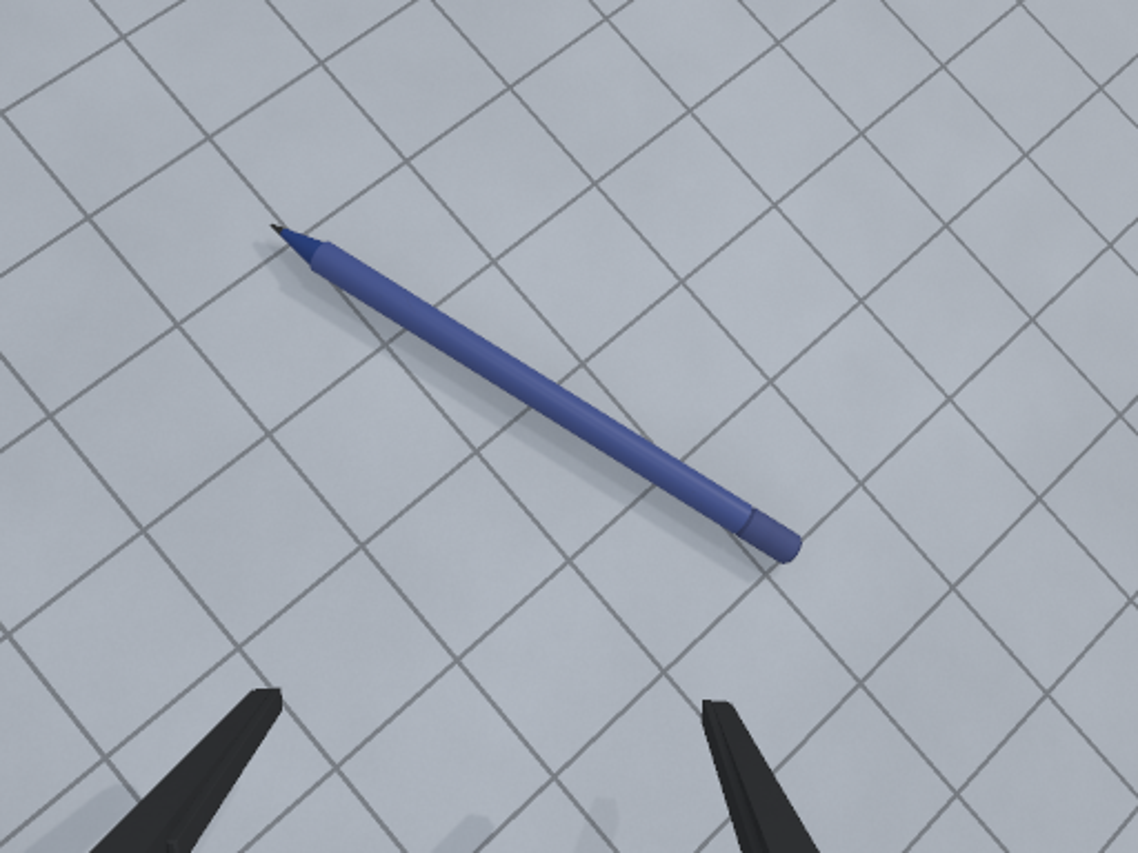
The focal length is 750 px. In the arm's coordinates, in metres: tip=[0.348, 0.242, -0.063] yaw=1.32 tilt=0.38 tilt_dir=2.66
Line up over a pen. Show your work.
Pen: pixel (545, 396)
Where the gripper would land: (491, 675)
Gap right in the image ≈ 0.009 m
Gap up in the image ≈ 0.062 m
Image right, in the arm's axes = (cos(yaw), sin(yaw)) = (cos(1.32), sin(1.32)) = (0.248, 0.969)
Image up, in the arm's axes = (-sin(yaw), cos(yaw)) = (-0.969, 0.248)
Move = gap right × image right + gap up × image up = 0.009 × (0.248, 0.969) + 0.062 × (-0.969, 0.248) = (-0.058, 0.024) m
Goal = tip + move = (0.348, 0.242) + (-0.058, 0.024) = (0.290, 0.266) m
Length of the move = √((-0.058)² + 0.024²) = 0.063 m
Lined up to begin with (within 0.02 m)? 0.063 ≥ 0.02, so no
